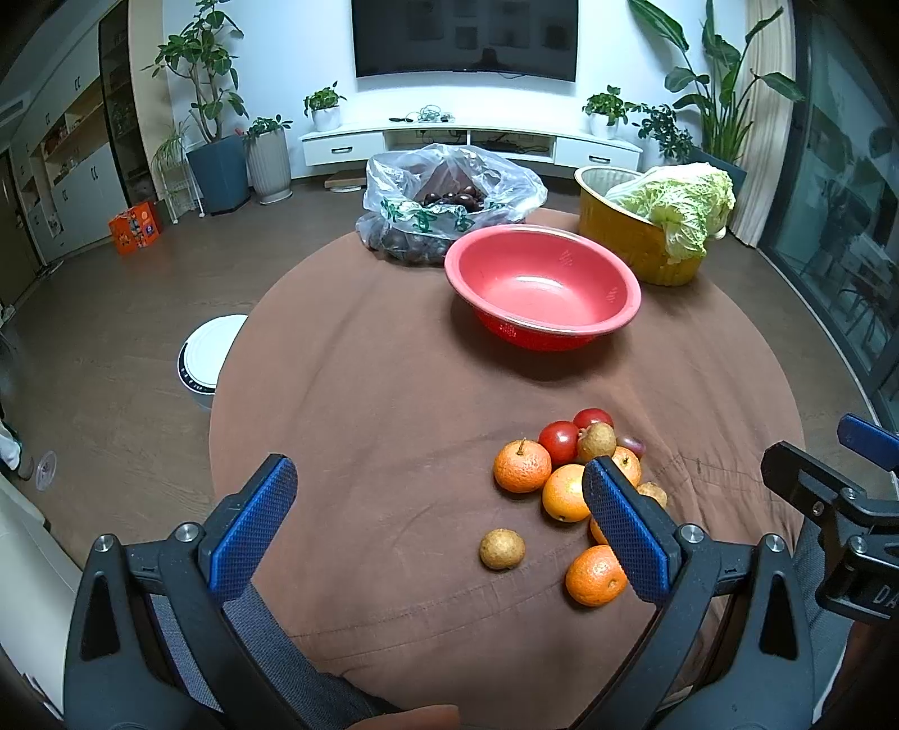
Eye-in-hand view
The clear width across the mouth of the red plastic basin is 0.181 meters.
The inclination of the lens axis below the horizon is 47 degrees.
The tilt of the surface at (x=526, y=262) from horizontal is 56 degrees.
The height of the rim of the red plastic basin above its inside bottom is 0.055 meters.
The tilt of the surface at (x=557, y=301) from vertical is 89 degrees.
